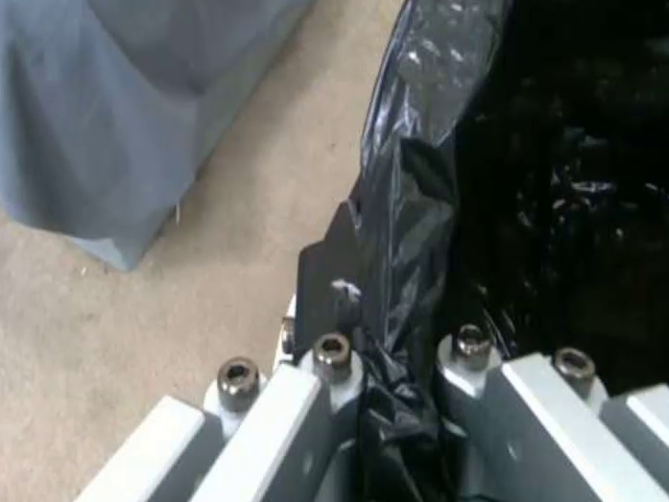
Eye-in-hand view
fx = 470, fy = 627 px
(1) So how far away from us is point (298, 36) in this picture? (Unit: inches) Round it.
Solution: 30 inches
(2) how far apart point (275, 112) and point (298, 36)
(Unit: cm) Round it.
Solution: 14 centimetres
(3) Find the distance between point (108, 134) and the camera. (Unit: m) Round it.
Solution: 0.37 metres
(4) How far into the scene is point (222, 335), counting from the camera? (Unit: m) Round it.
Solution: 0.51 metres
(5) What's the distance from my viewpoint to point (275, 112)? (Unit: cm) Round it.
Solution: 67 centimetres
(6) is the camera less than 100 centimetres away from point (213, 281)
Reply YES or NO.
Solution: YES
